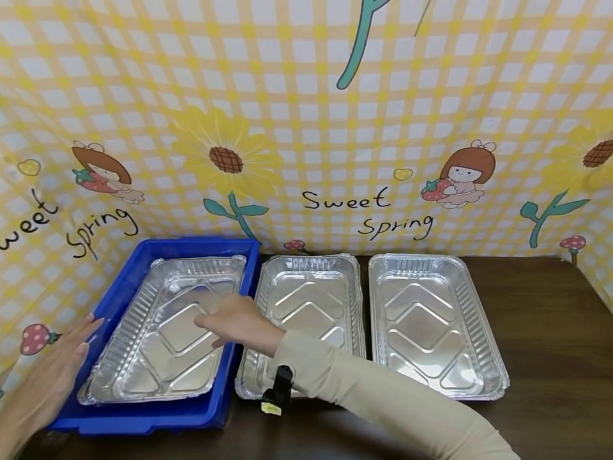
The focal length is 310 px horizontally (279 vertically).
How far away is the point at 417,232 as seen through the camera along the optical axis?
2.147ft

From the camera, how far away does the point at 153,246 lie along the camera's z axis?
2.290 ft

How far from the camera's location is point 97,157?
21.54 inches

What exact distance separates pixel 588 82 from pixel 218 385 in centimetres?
68.5

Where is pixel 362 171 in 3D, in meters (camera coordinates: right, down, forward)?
(0.093, -0.107, 0.509)

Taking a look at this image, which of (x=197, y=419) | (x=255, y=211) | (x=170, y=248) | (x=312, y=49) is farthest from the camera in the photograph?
(x=170, y=248)

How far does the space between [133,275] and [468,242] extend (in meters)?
0.70

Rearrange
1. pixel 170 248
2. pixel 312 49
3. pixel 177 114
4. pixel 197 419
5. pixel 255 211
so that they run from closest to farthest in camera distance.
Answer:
pixel 312 49 → pixel 197 419 → pixel 177 114 → pixel 255 211 → pixel 170 248

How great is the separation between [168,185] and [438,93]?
0.48 metres

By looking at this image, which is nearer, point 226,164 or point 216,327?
point 216,327

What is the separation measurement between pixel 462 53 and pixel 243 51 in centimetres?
26.5

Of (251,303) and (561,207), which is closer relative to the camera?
(251,303)

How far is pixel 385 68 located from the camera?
14.77 inches

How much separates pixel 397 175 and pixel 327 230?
200mm

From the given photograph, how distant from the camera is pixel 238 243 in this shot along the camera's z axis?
2.206 ft

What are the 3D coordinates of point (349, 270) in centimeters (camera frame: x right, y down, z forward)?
(9.3, 9.5, 66.0)

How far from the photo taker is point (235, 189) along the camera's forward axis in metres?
0.58

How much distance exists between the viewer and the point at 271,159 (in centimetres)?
49.8

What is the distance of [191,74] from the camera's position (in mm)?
416

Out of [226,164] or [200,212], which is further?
[200,212]

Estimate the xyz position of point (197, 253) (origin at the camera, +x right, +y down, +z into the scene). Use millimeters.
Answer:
(-244, 59, 741)

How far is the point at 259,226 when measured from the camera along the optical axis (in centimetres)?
67.5

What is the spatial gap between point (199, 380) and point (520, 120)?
2.246ft
